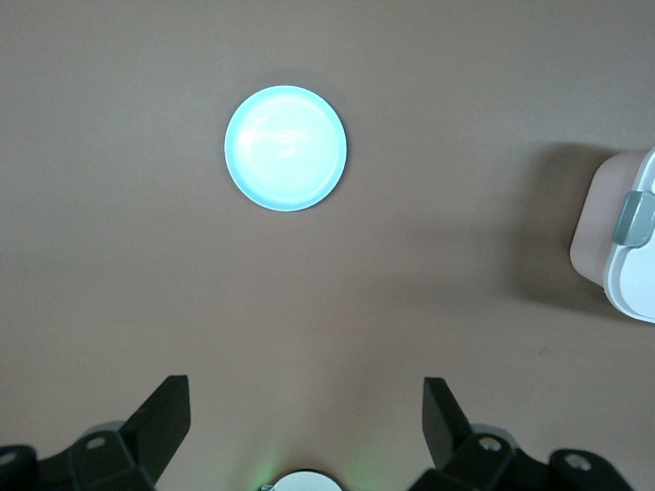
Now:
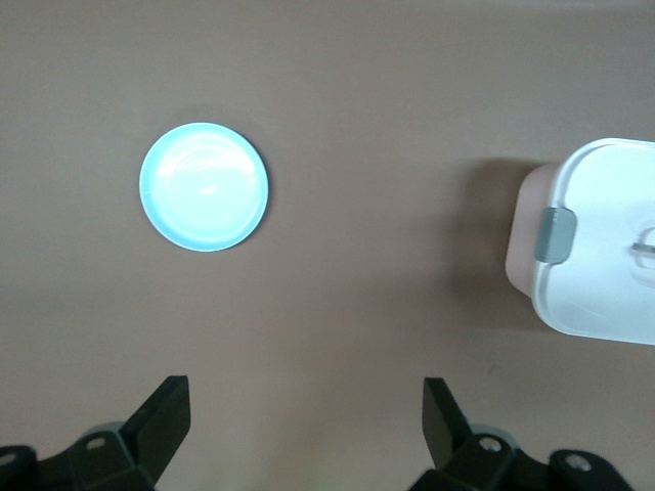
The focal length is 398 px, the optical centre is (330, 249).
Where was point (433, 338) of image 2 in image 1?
[489, 315]
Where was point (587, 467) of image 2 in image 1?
on the gripper
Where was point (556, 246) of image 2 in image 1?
[637, 229]
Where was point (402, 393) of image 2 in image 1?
[452, 366]
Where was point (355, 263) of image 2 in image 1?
[421, 235]
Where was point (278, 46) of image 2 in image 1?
[370, 16]
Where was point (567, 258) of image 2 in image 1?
[647, 242]
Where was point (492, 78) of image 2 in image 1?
[580, 61]
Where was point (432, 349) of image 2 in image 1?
[487, 326]
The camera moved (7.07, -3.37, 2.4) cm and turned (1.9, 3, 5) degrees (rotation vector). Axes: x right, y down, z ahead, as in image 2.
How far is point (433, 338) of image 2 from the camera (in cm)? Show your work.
Same point in image 1: (489, 315)
Lens distortion: small
Corrected for the turn = (489, 315) rotated by (-1.9, -3, -5) degrees = (472, 314)
Disparity in x = 472 - 433 = 39 px
Pixels from centre = 472 - 330 = 142 px
Depth = (focal length · move right - pixels from centre · move ahead) / disparity = (398 · 7.07 - 142 · 2.4) / 39 = (2813.86 - 340.8) / 39 = 2473.06 / 39 = 63.4 cm
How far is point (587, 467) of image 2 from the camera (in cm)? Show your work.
Same point in image 1: it moves with the camera, so can't triangulate
Depth by eye ≈ 9.2 cm
